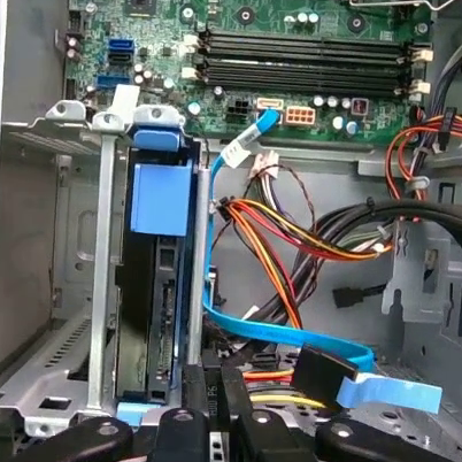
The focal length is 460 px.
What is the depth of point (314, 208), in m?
0.320
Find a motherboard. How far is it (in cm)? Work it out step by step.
Position in the image: (231, 24)
Edges: (66, 37), (430, 37)
Apparent size = 430 - 66 = 364 px
True size ~ 24.5 cm
Distance from the camera = focal length * true size / apparent size = 460 * 24.5 / 364 = 31.0 cm
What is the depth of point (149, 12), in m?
0.306
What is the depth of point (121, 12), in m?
0.306
